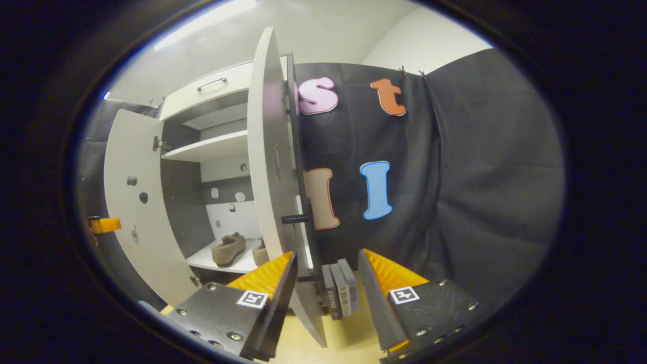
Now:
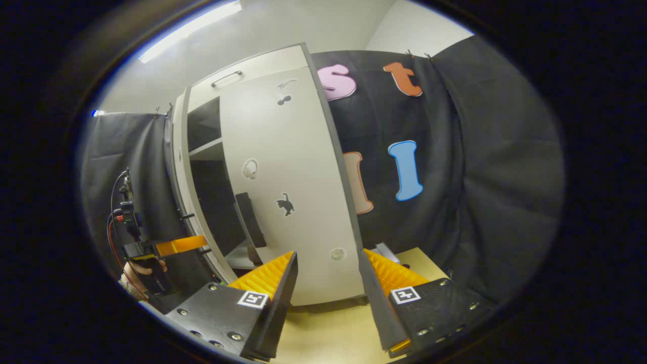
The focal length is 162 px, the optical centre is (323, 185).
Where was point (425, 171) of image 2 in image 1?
[396, 192]
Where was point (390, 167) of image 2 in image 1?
[360, 186]
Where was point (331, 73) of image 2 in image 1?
[316, 85]
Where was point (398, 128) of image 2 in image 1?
[373, 147]
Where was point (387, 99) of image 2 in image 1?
[367, 117]
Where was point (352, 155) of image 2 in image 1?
[322, 172]
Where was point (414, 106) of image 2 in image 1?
[394, 126]
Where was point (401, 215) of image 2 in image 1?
[367, 233]
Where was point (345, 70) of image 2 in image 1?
[331, 83]
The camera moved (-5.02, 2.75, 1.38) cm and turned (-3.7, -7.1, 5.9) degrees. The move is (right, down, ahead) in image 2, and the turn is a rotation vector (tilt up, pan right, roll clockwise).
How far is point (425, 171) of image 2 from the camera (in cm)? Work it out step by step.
In image 1: (396, 192)
Lens distortion: too large to triangulate
Depth by eye ≈ 69.9 cm
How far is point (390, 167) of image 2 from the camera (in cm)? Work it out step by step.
In image 1: (360, 186)
Lens distortion: small
Without the rotation = (360, 186) rotated by (3.7, 7.1, -5.9) degrees = (381, 170)
Parallax in x = 381 − 390 = -9 px, too small to triangulate
Depth by eye ≈ 69.4 cm
